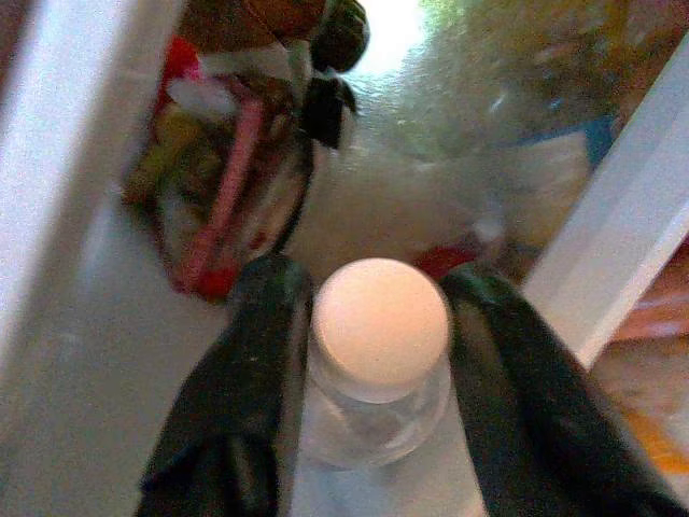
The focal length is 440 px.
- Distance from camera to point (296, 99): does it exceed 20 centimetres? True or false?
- True
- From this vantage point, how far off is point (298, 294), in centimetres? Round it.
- 8 centimetres
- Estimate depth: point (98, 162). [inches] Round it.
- 3 inches
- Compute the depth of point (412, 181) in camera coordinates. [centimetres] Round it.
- 35 centimetres
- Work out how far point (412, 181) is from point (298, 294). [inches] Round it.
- 11 inches
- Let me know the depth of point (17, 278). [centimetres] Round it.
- 7 centimetres
